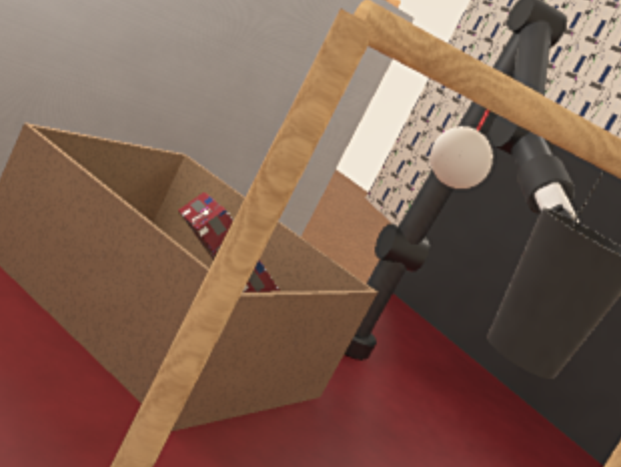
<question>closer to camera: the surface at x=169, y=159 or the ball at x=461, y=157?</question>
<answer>the ball at x=461, y=157</answer>
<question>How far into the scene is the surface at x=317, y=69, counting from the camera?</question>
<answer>519 millimeters</answer>
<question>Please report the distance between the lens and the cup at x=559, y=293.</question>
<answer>626 millimeters</answer>
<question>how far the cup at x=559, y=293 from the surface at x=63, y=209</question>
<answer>624 millimeters</answer>
